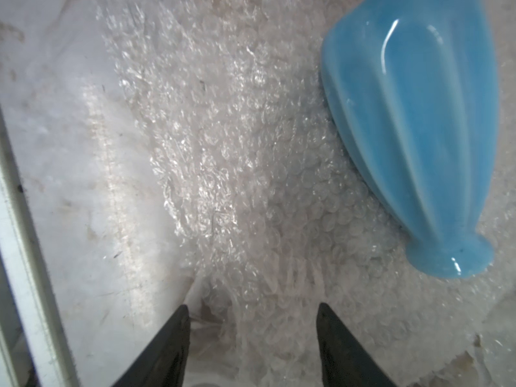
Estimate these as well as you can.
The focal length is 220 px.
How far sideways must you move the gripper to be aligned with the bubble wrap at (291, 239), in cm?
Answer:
For the bubble wrap at (291, 239): 2.1 centimeters right.
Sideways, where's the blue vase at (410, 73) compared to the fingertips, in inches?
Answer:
Maybe 2.2 inches right.
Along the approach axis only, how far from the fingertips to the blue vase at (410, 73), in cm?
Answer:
Approximately 2.5 centimeters.
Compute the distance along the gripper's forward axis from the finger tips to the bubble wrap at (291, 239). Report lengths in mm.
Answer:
Close to 38 millimeters.
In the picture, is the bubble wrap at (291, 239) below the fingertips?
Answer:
No.
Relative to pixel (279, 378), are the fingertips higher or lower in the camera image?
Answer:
In the camera image, the fingertips appear higher than pixel (279, 378).
